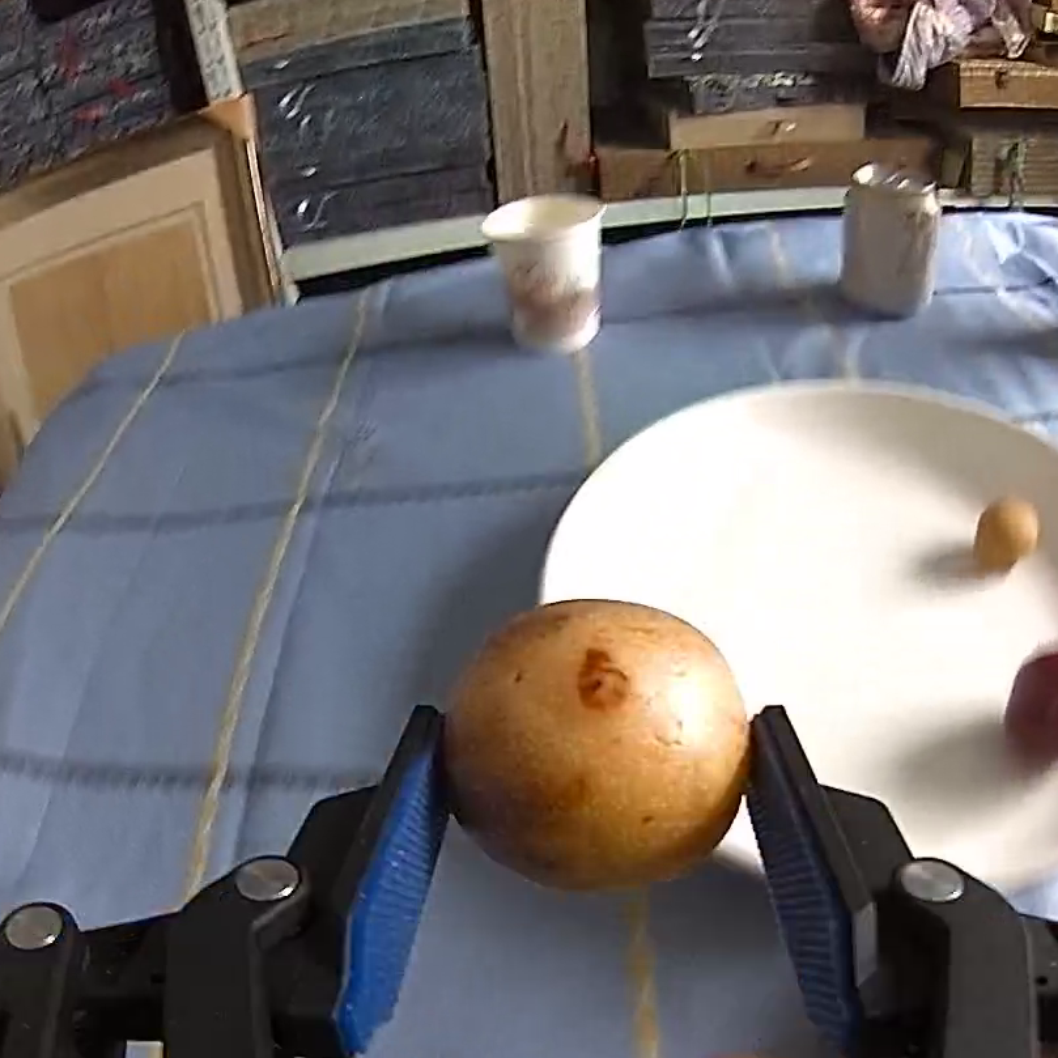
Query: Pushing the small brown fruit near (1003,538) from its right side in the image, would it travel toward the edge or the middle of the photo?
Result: the middle
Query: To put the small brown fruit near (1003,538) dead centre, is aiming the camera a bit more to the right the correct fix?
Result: yes
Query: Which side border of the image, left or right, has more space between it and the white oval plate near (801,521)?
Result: left
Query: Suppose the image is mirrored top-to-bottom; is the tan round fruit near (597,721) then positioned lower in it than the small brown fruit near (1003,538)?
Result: no
